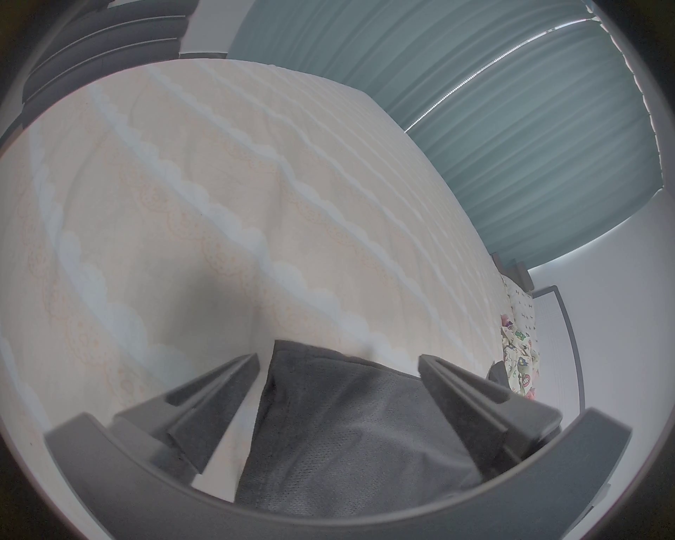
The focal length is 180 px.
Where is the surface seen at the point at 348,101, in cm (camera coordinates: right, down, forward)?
(3.6, -48.9, 41.3)

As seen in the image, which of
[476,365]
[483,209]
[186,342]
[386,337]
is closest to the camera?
[186,342]

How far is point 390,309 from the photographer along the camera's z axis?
0.155 meters

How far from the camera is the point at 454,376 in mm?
64

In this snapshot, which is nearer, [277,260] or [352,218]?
[277,260]

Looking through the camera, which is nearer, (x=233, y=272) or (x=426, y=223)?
(x=233, y=272)

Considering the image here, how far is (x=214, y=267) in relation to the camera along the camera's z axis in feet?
0.279

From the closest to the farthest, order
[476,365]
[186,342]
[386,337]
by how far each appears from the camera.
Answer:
[186,342], [386,337], [476,365]

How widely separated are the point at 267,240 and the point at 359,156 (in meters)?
0.224

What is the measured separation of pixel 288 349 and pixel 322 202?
121mm

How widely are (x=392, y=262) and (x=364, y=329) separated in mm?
84

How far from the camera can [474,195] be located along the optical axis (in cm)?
114.3

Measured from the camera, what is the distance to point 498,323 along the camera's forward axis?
0.499 meters

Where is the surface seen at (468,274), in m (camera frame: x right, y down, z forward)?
(0.327, 0.010, 0.392)

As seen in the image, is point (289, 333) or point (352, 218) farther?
point (352, 218)

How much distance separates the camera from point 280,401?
7.8 centimetres

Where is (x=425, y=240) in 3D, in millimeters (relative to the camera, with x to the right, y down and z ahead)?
(141, -45, 269)

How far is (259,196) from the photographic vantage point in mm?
118

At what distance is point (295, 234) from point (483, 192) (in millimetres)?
1602

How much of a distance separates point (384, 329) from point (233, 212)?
13.8 cm

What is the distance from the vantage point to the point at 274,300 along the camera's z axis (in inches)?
3.87

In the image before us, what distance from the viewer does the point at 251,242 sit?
102 millimetres

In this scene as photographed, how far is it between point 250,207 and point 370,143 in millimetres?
315
